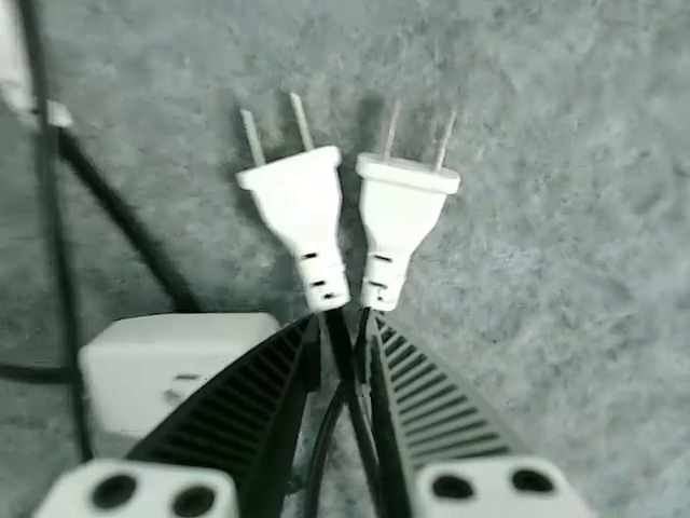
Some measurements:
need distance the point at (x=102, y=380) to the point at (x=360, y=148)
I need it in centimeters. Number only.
8.9
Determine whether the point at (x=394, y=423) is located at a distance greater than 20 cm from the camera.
Nope
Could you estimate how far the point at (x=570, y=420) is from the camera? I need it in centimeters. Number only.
14.1
